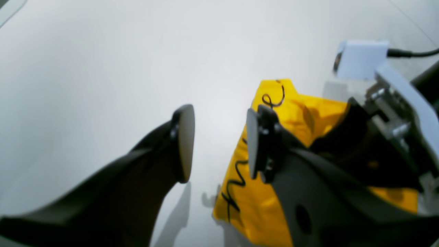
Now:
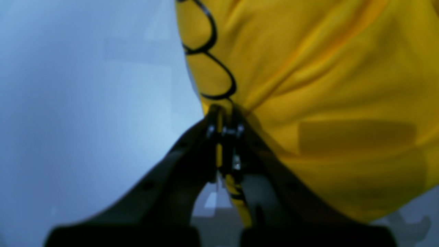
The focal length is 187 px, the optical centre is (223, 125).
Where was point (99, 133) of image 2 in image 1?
out of view
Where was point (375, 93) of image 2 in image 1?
out of view
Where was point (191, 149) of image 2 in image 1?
on the gripper
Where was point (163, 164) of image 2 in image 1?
on the gripper
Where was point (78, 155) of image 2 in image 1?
out of view
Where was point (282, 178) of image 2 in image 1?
on the gripper
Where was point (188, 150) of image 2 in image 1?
on the gripper
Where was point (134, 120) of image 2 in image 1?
out of view
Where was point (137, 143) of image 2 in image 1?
out of view
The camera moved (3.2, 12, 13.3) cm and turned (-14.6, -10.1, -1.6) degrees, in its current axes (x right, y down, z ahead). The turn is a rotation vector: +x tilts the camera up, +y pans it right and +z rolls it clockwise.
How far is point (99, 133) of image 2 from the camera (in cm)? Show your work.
Match in image 1: out of view, so can't triangulate
Depth ≈ 12.7 cm
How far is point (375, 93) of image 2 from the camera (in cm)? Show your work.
Match in image 1: out of view, so can't triangulate
Depth ≈ 11.1 cm
